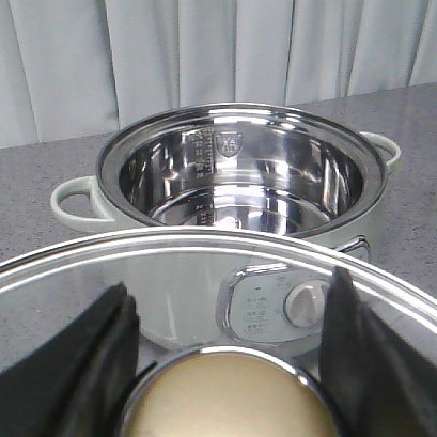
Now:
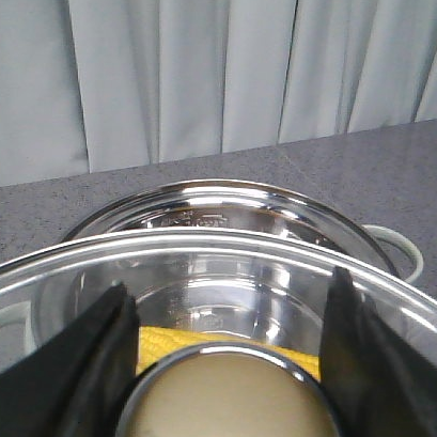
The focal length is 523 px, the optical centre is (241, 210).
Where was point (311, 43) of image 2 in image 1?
[311, 11]
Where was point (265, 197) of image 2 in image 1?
[273, 115]
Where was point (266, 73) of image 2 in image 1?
[272, 39]
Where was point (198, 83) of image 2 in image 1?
[212, 49]
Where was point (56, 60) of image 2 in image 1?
[91, 27]
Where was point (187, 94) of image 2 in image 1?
[203, 58]
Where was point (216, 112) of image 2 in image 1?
[229, 76]
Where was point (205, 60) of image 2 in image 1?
[218, 27]
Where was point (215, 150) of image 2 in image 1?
hidden
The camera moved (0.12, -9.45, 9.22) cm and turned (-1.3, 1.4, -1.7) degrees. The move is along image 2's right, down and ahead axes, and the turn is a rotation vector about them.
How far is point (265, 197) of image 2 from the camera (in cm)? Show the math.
In image 1: (273, 115)
Lens distortion: small
Without the rotation = (273, 115) rotated by (1.3, -1.4, 1.7) degrees = (263, 104)
Parallax in y = 104 - 197 = -93 px
Pixels from centre = 104 - 210 = -106 px
Depth = (focal length · move down - pixels from centre · move ahead) / parallax = (523 · (-9.45) - (-106) · 9.22) / (-93) = (-4942.35 - (-977.32)) / (-93) = -3965.03 / (-93) = 42.6 cm
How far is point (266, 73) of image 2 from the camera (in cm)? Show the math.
In image 1: (272, 39)
Lens distortion: small
Without the rotation = (272, 39) rotated by (1.3, -1.4, 1.7) degrees = (265, 27)
Parallax in y = 27 - 73 = -46 px
Pixels from centre = 27 - 210 = -183 px
Depth = (focal length · move down - pixels from centre · move ahead) / parallax = (523 · (-9.45) - (-183) · 9.22) / (-46) = (-4942.35 - (-1687.26)) / (-46) = -3255.09 / (-46) = 70.8 cm
